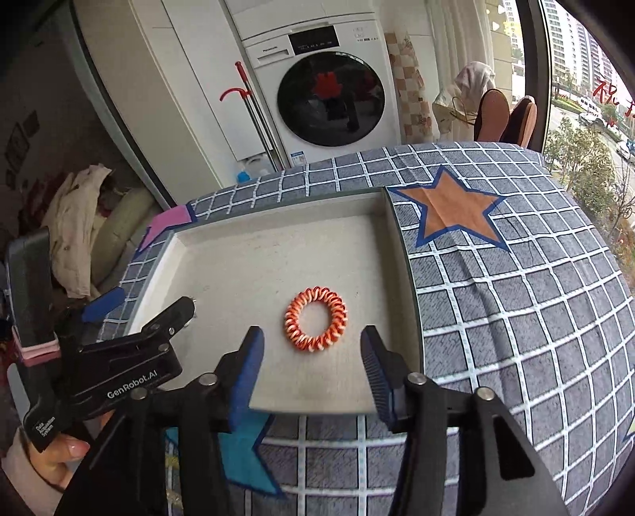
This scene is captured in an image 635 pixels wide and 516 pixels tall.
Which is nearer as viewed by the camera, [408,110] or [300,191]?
[300,191]

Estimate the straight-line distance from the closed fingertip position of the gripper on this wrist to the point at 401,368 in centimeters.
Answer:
5.6

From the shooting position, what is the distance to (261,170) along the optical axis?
1203mm

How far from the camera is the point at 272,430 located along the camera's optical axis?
0.16 metres

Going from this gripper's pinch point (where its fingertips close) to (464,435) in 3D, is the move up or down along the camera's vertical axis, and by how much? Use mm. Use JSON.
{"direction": "down", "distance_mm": 20}

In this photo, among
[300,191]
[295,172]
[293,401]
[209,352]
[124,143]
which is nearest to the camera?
[293,401]

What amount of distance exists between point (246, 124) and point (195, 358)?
3.804ft

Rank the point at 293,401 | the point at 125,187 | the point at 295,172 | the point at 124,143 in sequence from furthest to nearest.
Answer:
the point at 125,187
the point at 124,143
the point at 295,172
the point at 293,401

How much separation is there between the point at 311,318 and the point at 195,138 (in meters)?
0.92

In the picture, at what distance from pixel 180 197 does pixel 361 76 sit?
0.99 metres

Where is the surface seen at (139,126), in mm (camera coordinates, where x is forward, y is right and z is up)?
(672, -687, 581)

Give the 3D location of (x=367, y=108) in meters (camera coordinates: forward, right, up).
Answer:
(0.936, 0.264, 0.758)

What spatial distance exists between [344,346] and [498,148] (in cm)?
41.7

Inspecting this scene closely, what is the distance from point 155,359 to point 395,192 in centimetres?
29.7

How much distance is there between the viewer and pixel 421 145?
329 millimetres

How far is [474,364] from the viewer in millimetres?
142

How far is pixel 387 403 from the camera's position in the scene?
72mm

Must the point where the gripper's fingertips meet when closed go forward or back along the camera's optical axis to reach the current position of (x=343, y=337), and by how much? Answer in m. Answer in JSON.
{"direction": "forward", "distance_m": 0.059}

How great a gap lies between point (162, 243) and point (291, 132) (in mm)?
933

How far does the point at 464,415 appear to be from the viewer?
0.06 meters

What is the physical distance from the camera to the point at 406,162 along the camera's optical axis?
31.5cm

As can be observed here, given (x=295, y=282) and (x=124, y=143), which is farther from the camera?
(x=124, y=143)

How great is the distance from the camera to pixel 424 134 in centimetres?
106.5

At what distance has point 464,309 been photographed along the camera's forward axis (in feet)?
0.56

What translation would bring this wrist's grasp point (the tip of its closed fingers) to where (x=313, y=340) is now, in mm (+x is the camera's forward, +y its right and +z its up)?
(54, 1, -17)

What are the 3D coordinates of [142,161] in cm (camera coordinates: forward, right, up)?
(80.3, -73.6, 48.1)

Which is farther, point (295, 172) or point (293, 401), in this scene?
point (295, 172)
